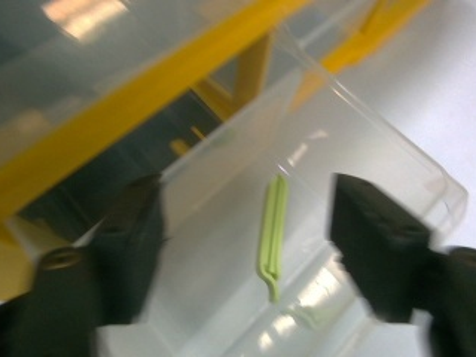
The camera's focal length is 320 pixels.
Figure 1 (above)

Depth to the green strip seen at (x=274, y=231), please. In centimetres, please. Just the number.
17.4
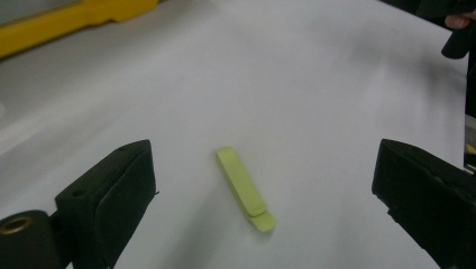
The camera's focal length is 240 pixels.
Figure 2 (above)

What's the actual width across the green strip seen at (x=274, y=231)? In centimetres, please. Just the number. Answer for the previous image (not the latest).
1.4
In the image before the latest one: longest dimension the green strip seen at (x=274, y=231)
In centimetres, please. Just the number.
6.2
